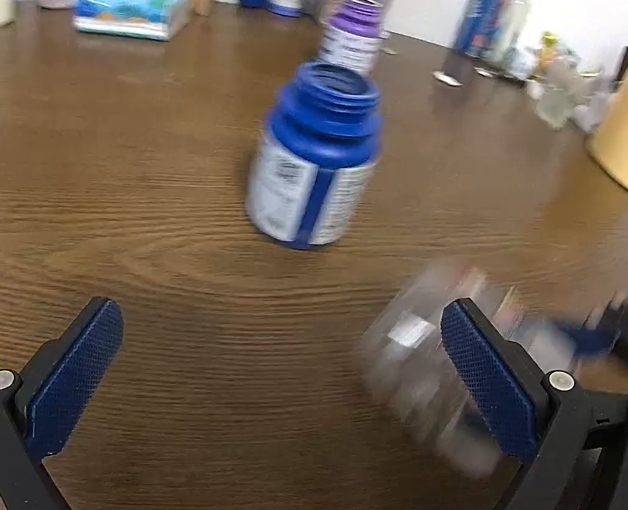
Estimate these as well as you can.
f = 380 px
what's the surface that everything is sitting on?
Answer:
a brown wood-grain tabletop
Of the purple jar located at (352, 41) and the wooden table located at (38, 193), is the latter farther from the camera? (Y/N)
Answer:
N
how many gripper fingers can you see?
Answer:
two
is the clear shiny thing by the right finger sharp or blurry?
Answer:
blurry
